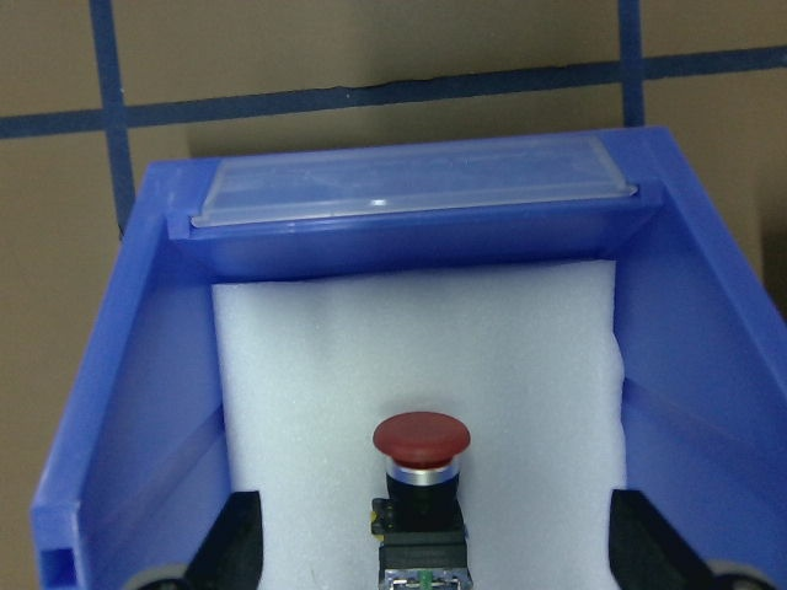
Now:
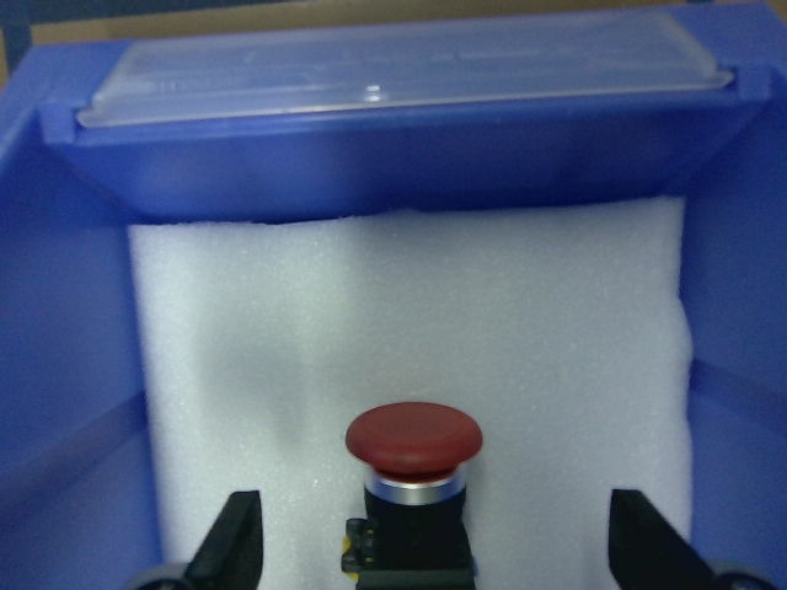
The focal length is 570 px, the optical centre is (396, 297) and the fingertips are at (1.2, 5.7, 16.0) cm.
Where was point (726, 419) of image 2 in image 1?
[649, 424]
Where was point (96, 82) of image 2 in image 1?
[202, 195]
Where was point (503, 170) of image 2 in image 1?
[485, 243]
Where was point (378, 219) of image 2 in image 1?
[393, 277]
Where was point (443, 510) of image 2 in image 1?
[443, 489]
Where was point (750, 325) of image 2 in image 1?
[663, 356]
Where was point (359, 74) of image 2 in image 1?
[383, 187]
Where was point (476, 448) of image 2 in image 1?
[466, 444]
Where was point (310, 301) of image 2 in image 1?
[344, 338]
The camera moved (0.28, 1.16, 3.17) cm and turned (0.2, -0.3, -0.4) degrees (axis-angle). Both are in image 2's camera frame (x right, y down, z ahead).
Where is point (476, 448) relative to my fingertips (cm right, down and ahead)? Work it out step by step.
Same point in image 1: (466, 444)
Lens distortion: small
With the camera's turn undone = (466, 444) rotated by (-0.2, 0.3, 0.4) degrees = (468, 447)
Parallax in x = 468 − 476 = -8 px, too small to triangulate
Depth by eye ≈ 15.4 cm
Right of the camera = (x − centre x) × depth ÷ focal length = (476 − 396) × 15.4 ÷ 570 = 2.2 cm
Down from the camera = (y − centre y) × depth ÷ focal length = (448 − 297) × 15.4 ÷ 570 = 4.1 cm
From the fingertips = (right, down, depth) − fingertips = (2.2, 4.1, 15.4) − (1.2, 5.7, 16.0) = (1.0, -1.6, -0.6) cm
Between the fingers? maybe
